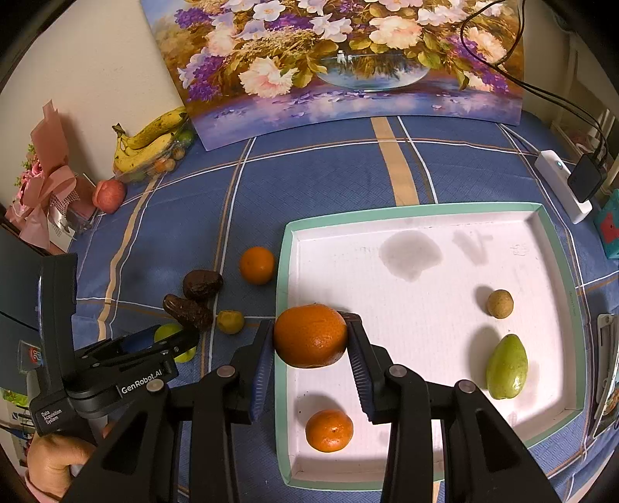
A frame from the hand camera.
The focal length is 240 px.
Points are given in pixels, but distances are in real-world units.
Q: distance between the spot at pixel (x=458, y=348) and the spot at pixel (x=290, y=305)? Roughly is fine.
=> 15 cm
Q: distance between the spot at pixel (x=306, y=466) and the spot at pixel (x=114, y=188)? Roughly is fine.
=> 58 cm
Q: distance between the spot at pixel (x=512, y=251) and the spot at pixel (x=330, y=204)? Roughly is fine.
=> 21 cm
Pick the farther one: the spot at pixel (x=114, y=188) or the spot at pixel (x=330, y=204).
=> The spot at pixel (x=114, y=188)
distance from camera to the spot at pixel (x=458, y=348)? Roughly is fine.
=> 16 cm
Could you estimate how far the spot at pixel (x=347, y=84) is from the camera? Roughly is fine.
=> 27 cm
Is the spot at pixel (x=290, y=305) in excess of 10 cm from the lens?
=> Yep
